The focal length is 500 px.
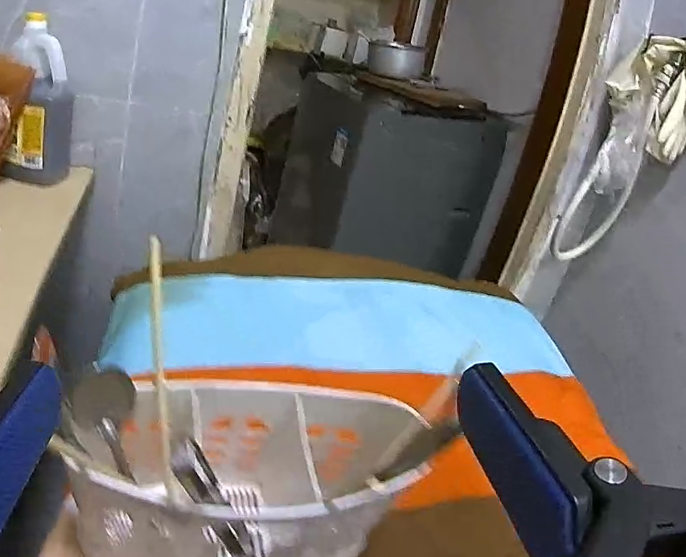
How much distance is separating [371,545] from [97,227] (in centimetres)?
69.4

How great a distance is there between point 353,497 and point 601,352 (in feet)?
3.235

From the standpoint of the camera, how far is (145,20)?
623 mm

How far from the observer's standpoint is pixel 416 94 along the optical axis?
1.330 m

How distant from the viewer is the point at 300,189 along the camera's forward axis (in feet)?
5.159

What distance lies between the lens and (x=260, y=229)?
6.197ft

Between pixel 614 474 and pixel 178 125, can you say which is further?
pixel 178 125

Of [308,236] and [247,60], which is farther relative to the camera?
[308,236]

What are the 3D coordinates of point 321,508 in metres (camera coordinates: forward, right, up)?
(0.210, -0.006, -0.105)

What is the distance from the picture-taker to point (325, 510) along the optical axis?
8.32 inches

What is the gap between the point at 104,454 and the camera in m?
0.206

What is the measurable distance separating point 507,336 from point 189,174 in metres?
0.552

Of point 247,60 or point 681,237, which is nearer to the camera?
point 247,60

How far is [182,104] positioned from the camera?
71.4 cm

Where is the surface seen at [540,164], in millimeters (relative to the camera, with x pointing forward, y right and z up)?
(1053, 461, 247)

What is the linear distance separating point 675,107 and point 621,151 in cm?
15.0

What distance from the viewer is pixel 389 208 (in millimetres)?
1350
